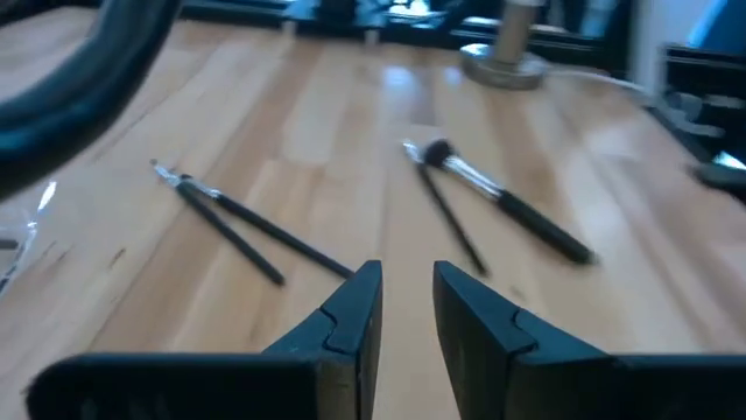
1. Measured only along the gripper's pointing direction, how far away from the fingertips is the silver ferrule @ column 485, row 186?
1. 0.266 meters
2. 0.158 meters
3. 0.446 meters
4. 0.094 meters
2
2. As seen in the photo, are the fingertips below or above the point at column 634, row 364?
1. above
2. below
1
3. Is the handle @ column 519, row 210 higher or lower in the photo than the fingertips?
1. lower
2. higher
2
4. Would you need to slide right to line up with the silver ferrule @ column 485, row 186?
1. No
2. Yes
2
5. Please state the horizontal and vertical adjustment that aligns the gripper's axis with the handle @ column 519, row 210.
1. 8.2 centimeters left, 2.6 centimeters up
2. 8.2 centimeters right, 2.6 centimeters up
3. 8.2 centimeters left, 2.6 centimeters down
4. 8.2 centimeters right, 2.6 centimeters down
4
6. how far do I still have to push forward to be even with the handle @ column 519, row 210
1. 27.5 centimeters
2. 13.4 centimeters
2
